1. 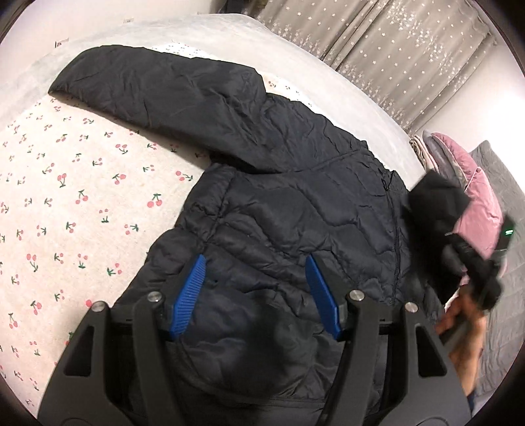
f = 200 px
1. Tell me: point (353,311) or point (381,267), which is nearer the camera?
point (353,311)
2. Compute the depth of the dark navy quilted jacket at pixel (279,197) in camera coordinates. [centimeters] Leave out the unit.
20.8
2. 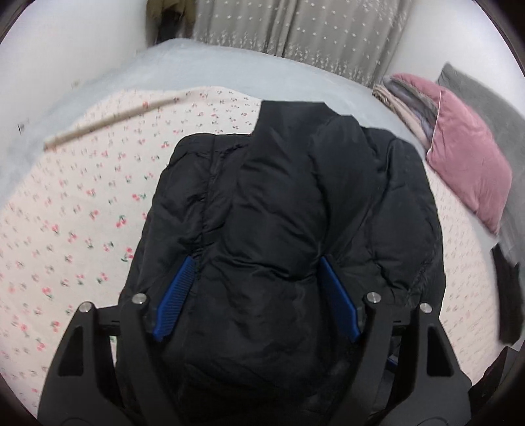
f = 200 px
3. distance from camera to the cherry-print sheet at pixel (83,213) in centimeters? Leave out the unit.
19.6
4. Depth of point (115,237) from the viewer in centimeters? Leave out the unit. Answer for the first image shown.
14.3
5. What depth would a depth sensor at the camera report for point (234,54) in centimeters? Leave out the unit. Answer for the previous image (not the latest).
43.8
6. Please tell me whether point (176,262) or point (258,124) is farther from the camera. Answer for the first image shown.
point (258,124)
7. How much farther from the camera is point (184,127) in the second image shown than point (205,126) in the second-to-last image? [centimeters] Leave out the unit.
12.8
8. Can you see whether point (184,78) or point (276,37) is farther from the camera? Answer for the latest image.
point (276,37)
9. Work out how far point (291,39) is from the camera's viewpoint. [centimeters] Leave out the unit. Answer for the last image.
163.4
